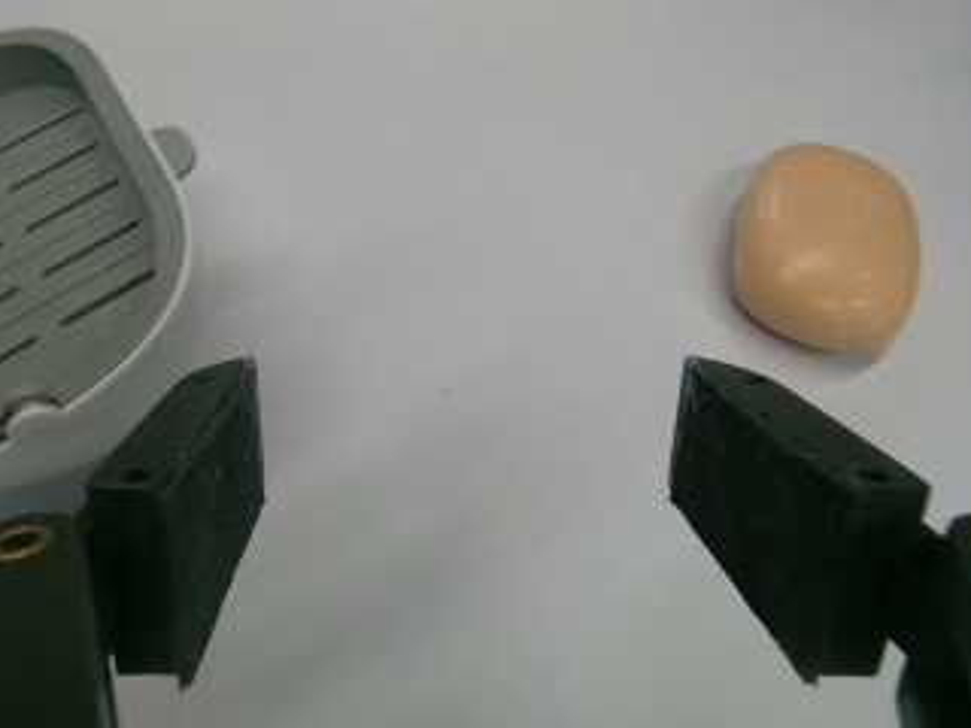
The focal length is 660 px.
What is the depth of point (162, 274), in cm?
13.2
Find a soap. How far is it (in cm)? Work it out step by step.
Position in the image: (826, 247)
Edges: (732, 232), (920, 264)
Span in the image = sqrt((920 - 732)^2 + (264 - 232)^2) = 191 px
True span ≈ 5.7 cm
Distance = focal length * true span / span in the image = 660 * 5.7 / 191 = 19.7 cm
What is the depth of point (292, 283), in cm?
20.4
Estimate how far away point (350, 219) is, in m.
0.222
